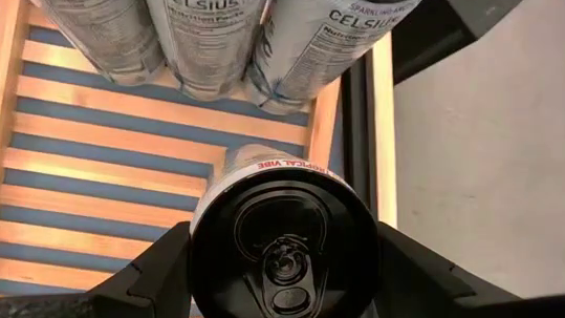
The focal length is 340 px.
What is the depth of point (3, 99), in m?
0.236
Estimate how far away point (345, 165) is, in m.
0.277
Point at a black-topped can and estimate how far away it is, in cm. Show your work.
Location: (283, 258)
Edges: (192, 222), (374, 291)
Size in pixels = sqrt((374 - 192)^2 + (291 - 222)^2) = 195 px
Real size: about 5.3 cm
Distance from the camera = focal length * real size / size in pixels = 340 * 5.3 / 195 = 9.2 cm
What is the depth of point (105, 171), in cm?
25.3
